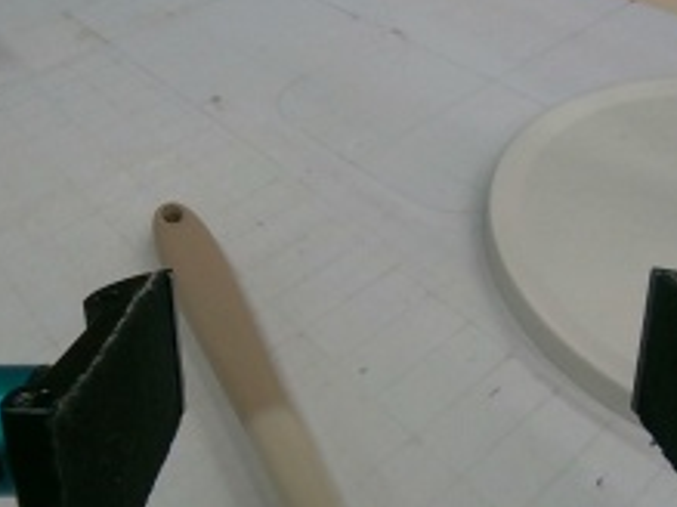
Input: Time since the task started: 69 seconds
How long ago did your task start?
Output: 69 seconds ago
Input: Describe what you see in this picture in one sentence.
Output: A tan handle with a hole in its end lies between two black gripper fingers on a marked, pale surface, with a round off-white disc or plate to the right.
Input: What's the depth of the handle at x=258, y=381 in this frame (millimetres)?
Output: ~219 mm
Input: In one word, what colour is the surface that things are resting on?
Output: White
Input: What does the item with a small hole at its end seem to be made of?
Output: It seems to be made of wood or a wood-coloured plastic.
